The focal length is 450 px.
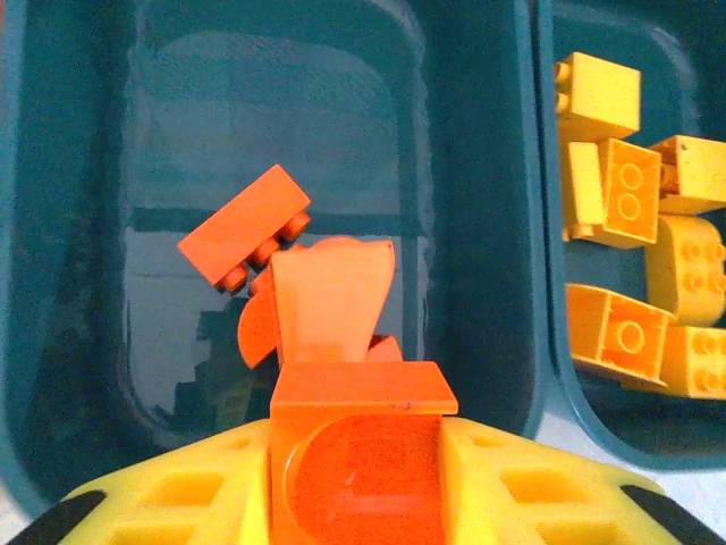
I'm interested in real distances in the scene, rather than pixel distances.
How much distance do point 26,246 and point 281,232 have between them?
81mm

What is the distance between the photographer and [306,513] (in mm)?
79

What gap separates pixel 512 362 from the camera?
15.9 centimetres

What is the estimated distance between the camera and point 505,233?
0.167 m

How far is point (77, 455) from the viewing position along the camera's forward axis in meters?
0.131

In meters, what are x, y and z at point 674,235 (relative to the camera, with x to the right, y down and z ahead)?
(0.165, -0.020, 0.229)

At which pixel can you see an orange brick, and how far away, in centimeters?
(363,449), 8.1 centimeters

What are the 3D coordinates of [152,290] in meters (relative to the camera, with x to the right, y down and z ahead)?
(-0.083, 0.007, 0.180)

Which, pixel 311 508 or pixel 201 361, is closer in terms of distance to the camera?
pixel 311 508

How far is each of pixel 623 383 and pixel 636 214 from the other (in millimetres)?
84

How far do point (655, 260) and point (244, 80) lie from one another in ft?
0.752

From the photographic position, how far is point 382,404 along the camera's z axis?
0.080 meters

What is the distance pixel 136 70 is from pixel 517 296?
17.8 cm

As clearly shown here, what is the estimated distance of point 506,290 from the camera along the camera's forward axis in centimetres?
16.5

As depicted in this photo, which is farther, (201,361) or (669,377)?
(669,377)

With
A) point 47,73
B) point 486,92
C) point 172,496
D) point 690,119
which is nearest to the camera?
point 172,496

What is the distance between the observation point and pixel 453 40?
0.664 ft

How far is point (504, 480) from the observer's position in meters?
0.066
